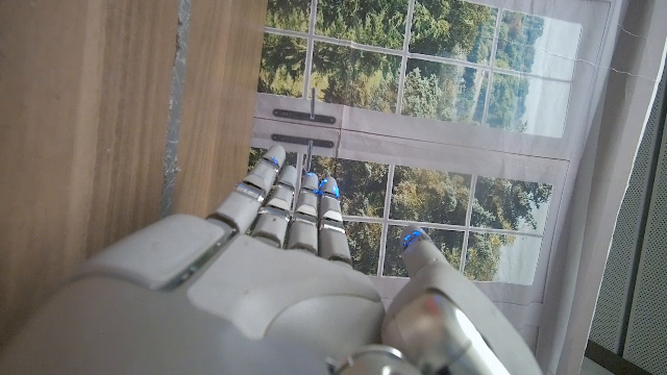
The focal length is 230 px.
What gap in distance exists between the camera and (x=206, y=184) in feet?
0.94

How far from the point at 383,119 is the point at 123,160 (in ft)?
1.42

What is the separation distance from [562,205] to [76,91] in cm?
80.6

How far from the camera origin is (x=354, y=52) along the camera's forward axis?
47.9 centimetres

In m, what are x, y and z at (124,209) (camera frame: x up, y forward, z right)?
(-0.009, 0.162, -0.148)

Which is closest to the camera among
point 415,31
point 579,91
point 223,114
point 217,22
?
point 217,22

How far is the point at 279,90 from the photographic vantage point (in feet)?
1.52

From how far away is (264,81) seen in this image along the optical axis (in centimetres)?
46.0

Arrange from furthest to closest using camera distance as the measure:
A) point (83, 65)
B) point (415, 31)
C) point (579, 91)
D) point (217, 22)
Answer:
point (579, 91)
point (415, 31)
point (217, 22)
point (83, 65)

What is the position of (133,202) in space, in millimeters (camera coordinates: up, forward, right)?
(-5, 169, -148)

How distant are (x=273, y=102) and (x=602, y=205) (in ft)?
2.53

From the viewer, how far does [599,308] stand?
1.04 metres

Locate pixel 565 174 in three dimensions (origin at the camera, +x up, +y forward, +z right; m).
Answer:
(0.047, 0.551, 0.538)

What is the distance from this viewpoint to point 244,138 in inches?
16.38

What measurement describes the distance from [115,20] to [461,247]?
2.024 ft

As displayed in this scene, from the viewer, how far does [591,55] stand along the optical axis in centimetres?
52.7

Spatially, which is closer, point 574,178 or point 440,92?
point 440,92

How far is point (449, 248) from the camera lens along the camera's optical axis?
0.54 metres

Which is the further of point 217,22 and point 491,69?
point 491,69

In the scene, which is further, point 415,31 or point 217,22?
point 415,31

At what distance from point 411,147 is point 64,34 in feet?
1.61

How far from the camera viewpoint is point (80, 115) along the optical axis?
12.3cm

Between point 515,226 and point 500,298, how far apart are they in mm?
166
